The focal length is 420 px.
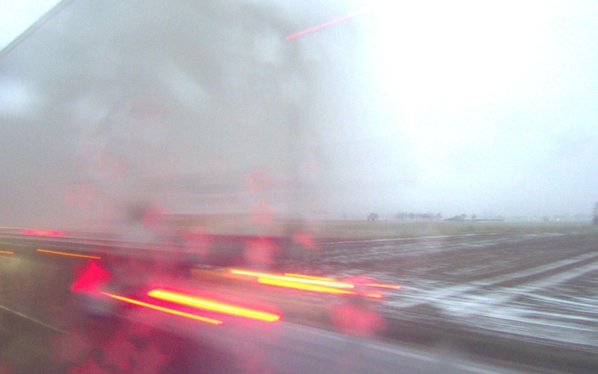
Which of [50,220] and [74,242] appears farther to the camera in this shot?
[50,220]

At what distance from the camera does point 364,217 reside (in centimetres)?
218

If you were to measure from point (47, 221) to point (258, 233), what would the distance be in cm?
338

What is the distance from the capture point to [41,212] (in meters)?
4.86

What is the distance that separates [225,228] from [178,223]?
519 millimetres

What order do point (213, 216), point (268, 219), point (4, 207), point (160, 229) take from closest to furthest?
point (268, 219) → point (213, 216) → point (160, 229) → point (4, 207)

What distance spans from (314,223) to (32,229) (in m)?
4.23

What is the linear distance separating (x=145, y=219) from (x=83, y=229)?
1086 mm

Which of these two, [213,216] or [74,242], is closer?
[213,216]

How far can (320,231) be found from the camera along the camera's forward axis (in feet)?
7.60

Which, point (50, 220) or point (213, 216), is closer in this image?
point (213, 216)

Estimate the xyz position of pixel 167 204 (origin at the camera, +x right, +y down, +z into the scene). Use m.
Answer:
(-1.01, 0.13, 3.22)

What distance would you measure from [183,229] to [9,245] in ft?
13.4

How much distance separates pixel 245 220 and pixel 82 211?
7.55ft

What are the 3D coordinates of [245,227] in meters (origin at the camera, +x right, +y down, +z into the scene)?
(-0.35, 0.25, 2.71)

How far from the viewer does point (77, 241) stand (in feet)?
14.0

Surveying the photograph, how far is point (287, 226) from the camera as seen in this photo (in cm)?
217

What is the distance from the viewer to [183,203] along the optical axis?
3139 millimetres

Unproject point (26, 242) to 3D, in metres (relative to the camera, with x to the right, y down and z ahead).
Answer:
(-3.31, 0.65, 5.02)

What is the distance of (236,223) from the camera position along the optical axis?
9.34ft

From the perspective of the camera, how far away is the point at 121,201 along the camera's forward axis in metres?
3.66

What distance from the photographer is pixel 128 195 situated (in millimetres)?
3631

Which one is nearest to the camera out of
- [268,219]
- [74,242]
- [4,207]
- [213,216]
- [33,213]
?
[268,219]
